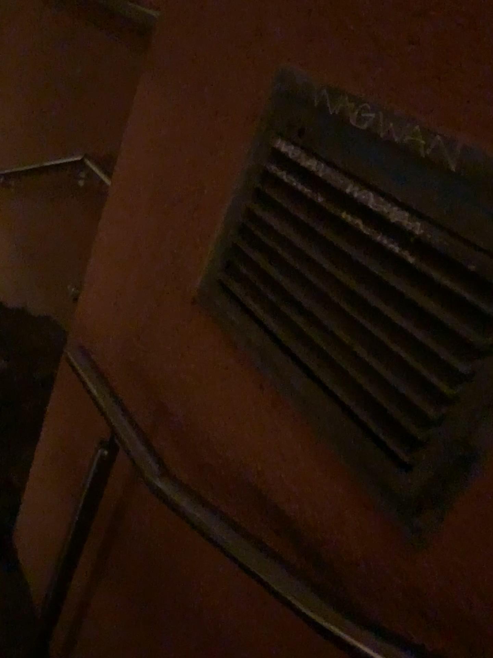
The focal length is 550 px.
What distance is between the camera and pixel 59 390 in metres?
1.48

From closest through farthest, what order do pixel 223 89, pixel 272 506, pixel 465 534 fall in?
1. pixel 465 534
2. pixel 272 506
3. pixel 223 89

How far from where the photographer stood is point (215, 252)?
88cm

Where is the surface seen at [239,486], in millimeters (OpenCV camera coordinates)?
(-11, 251, 842)

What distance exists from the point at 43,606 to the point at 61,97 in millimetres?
2661

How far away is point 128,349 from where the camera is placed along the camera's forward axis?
44.6 inches

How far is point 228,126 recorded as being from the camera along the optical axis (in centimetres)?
88

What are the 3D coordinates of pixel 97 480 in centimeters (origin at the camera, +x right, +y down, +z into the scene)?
(-28, 29, 102)

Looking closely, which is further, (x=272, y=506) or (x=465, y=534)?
(x=272, y=506)

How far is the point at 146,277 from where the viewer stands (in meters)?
1.06

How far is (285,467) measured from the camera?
76cm

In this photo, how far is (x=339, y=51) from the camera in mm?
703

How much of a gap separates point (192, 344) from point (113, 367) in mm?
296

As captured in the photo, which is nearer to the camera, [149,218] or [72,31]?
[149,218]

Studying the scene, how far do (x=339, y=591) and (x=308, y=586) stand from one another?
0.06 m

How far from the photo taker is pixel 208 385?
90 cm

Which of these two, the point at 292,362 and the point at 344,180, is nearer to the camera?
the point at 344,180

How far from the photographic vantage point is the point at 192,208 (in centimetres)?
96

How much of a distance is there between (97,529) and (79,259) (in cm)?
183

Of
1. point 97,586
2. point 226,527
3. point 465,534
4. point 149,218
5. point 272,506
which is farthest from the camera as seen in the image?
point 97,586

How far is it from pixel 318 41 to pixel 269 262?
30 centimetres

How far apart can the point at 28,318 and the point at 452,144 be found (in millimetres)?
2643

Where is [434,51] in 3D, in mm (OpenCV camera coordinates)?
(203, -292, 594)
